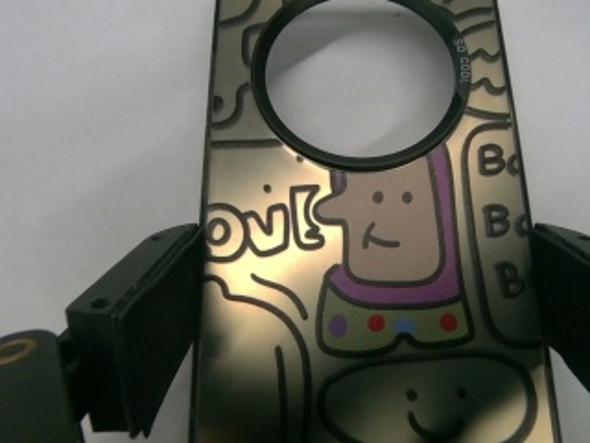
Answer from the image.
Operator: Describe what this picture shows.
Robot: A shiny gold-toned phone case with cartoon faces, lettering and a big round ring opening sits between two black gripper fingers over a plain pale surface.
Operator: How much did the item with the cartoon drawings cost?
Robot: The photo can't show that.
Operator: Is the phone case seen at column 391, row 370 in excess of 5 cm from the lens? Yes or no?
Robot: Yes
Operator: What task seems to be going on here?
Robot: Gripping or picking up a phone case.
